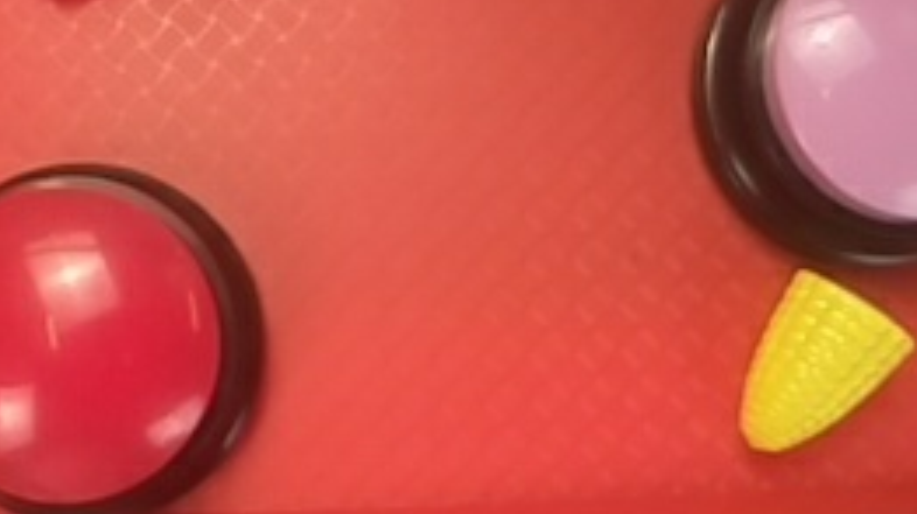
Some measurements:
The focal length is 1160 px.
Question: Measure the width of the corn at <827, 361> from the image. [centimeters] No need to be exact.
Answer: Somewhere near 3 centimeters.

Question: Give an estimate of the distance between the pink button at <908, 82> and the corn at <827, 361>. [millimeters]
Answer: I get 67 millimeters.

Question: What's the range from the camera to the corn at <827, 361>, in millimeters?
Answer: The camera is 270 millimeters from the corn at <827, 361>.

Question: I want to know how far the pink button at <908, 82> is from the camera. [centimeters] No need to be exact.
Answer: 26 centimeters or so.

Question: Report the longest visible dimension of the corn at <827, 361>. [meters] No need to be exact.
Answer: It's 0.04 meters long.

